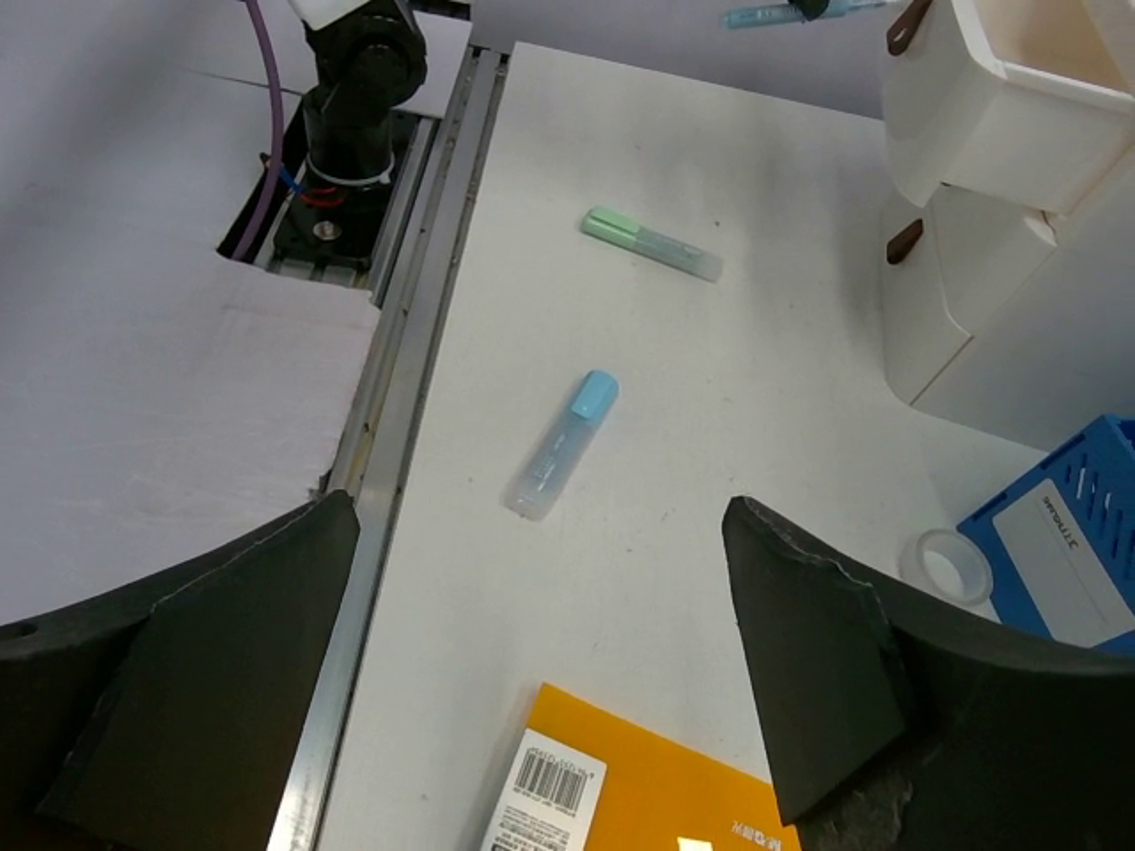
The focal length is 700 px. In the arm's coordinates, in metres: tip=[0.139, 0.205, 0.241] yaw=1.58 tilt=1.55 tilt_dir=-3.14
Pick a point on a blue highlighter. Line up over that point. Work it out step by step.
Blue highlighter: pixel (564, 444)
Spot straight below the gripper: (457, 758)
Error right in the image ~ 0.047 m
Error up in the image ~ 0.180 m
Image right, in the arm's axes = (cos(yaw), sin(yaw)) = (cos(1.58), sin(1.58)) = (-0.009, 1.000)
Image up, in the arm's axes = (-sin(yaw), cos(yaw)) = (-1.000, -0.009)
Move = error right * image right + error up * image up = 0.047 * (-0.009, 1.000) + 0.180 * (-1.000, -0.009) = (-0.180, 0.045) m
New position = tip + move = (0.139, 0.205) + (-0.180, 0.045) = (-0.041, 0.250) m
Distance to move = sqrt((-0.180)**2 + 0.045**2) = 0.186 m
Already lined up (within 0.02 m)? 0.186 >= 0.02, so no
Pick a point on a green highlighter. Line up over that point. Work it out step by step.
Green highlighter: pixel (651, 245)
Spot straight below the gripper: (457, 758)
Error right in the image ~ 0.114 m
Error up in the image ~ 0.383 m
Image right, in the arm's axes = (cos(yaw), sin(yaw)) = (cos(1.58), sin(1.58)) = (-0.009, 1.000)
Image up, in the arm's axes = (-sin(yaw), cos(yaw)) = (-1.000, -0.009)
Move = error right * image right + error up * image up = 0.114 * (-0.009, 1.000) + 0.383 * (-1.000, -0.009) = (-0.384, 0.111) m
New position = tip + move = (0.139, 0.205) + (-0.384, 0.111) = (-0.245, 0.316) m
Distance to move = sqrt((-0.384)**2 + 0.111**2) = 0.400 m
Already lined up (within 0.02 m)? 0.400 >= 0.02, so no
